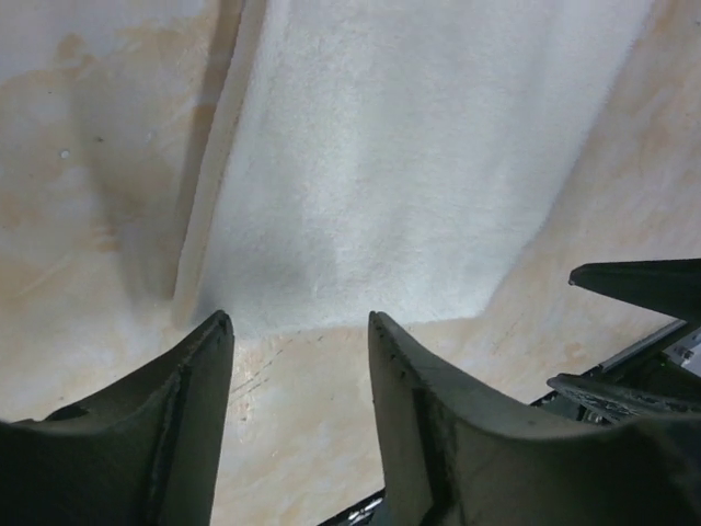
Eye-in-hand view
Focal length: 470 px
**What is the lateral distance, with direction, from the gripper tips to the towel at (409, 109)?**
1.6 in to the right

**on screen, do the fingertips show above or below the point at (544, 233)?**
Below

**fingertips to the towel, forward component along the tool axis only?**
Approximately 2.8 in

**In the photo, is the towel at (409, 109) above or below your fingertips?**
Above

